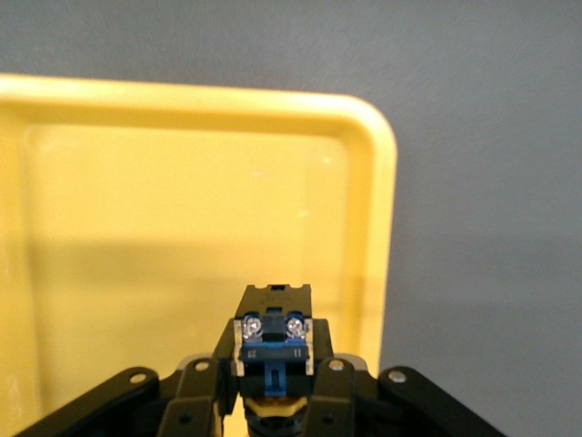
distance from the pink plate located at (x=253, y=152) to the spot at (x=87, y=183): Not in the image.
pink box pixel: No pink box in view.
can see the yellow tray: Yes.
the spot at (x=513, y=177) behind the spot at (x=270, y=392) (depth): 14.4 centimeters.
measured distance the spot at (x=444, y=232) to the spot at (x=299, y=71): 15.9 centimeters.
